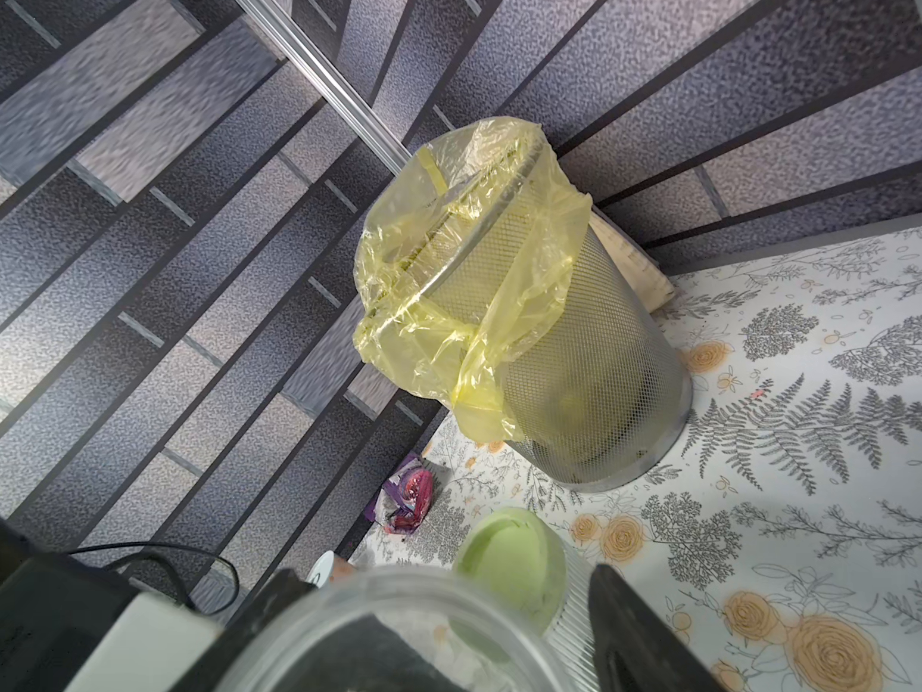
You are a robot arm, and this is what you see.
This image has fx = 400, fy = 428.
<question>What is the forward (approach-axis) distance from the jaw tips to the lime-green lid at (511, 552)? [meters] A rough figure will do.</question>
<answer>It's 0.12 m.</answer>
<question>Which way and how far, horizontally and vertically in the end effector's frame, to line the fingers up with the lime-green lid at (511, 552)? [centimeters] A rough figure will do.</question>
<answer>It's 5 cm to the right and 13 cm down in the gripper's frame.</answer>
